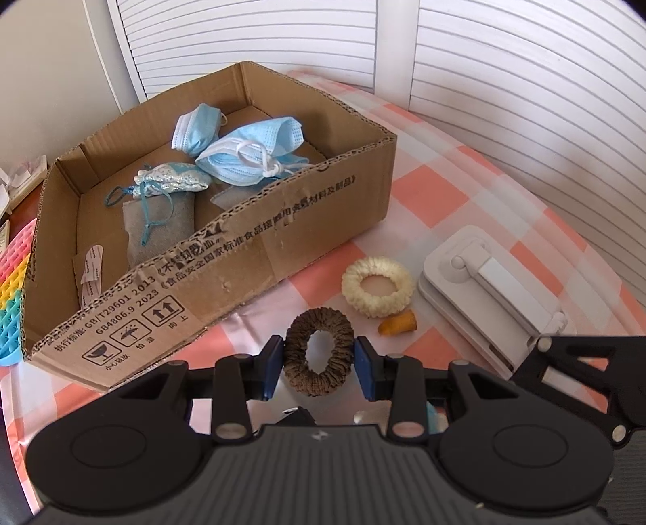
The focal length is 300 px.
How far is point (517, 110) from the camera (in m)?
0.27
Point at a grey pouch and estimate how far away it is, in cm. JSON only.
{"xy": [180, 226], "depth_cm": 19.9}
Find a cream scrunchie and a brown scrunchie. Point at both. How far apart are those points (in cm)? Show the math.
Cream scrunchie: pixel (371, 305), depth ≈ 18.4 cm
Brown scrunchie: pixel (306, 381), depth ≈ 14.1 cm
Gap across the image ≈ 5.1 cm
Depth gap = 18.4 - 14.1 = 4.3 cm
Straight-line distance = sqrt(gap across the image^2 + depth gap^2) = sqrt(5.1^2 + 4.3^2) = 6.7 cm
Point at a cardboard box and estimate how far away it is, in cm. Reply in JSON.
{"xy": [241, 250], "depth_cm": 15.3}
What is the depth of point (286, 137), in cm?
18.2
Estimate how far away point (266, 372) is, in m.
0.11
